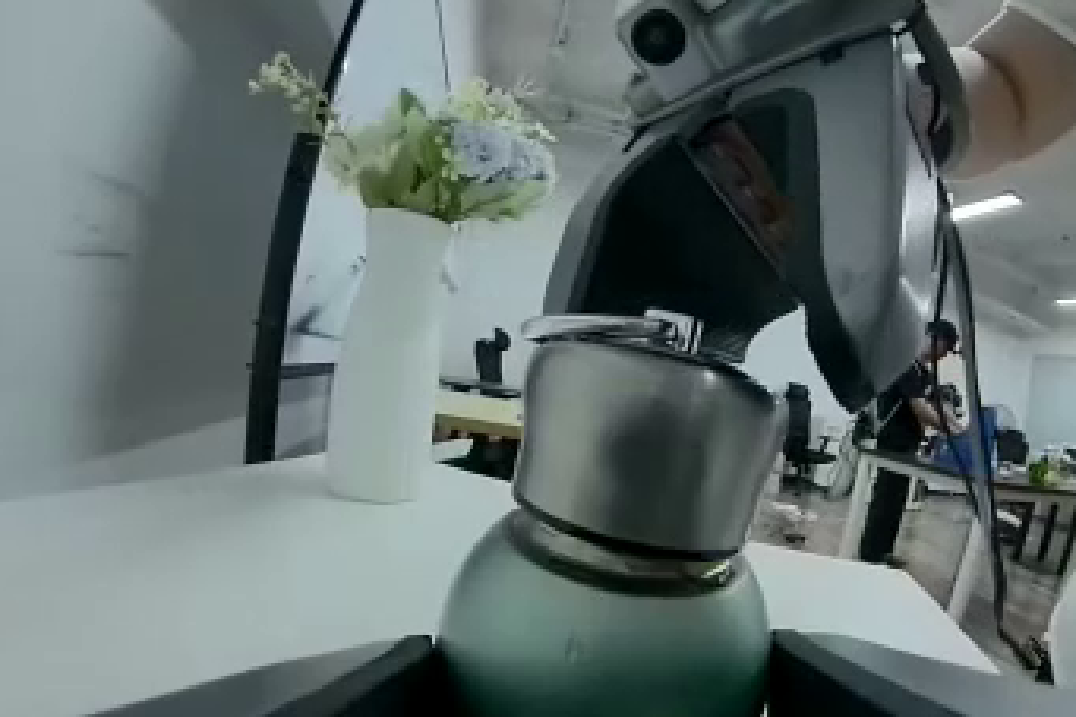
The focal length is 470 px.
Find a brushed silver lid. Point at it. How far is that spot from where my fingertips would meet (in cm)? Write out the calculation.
Where the fingertips would meet: at (632, 620), depth ≈ 11.0 cm
Brushed silver lid: at (632, 440), depth ≈ 8.8 cm
Forward = object depth - fingertip depth = 8.8 - 11.0 = -2.2 cm
Right of the fingertips ≈ -0.2 cm
Down from the fingertips ≈ -4.6 cm
Straight-line distance = √(forward² + right² + down²) = √((-2.2)² + (-0.2)² + (-4.6)²) = 5.1 cm
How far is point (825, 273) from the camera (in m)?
0.08
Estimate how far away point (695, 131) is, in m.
0.14
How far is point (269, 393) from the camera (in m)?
0.56
